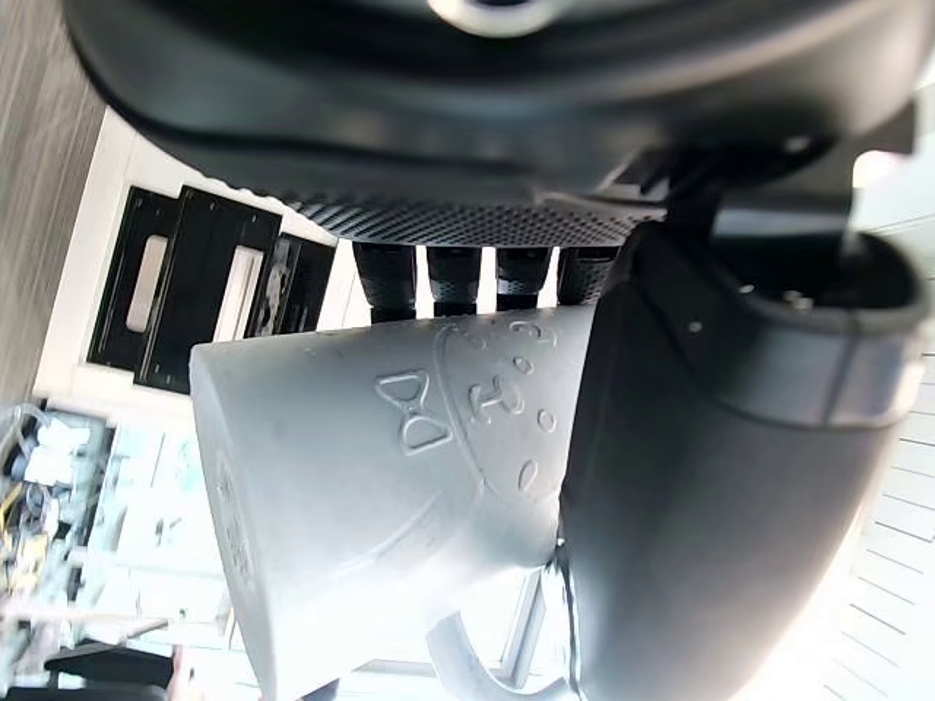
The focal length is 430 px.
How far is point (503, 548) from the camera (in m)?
0.09
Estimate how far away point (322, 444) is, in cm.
7.9
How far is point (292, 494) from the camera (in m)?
0.07
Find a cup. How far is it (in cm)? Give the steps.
Position in the image: (384, 460)
Edges: (388, 325), (422, 631)
Size in the image = sqrt((422 - 388)**2 + (631 - 325)**2) = 308 px
True size ~ 6.4 cm
Distance from the camera = focal length * true size / size in the image = 430 * 6.4 / 308 = 8.9 cm
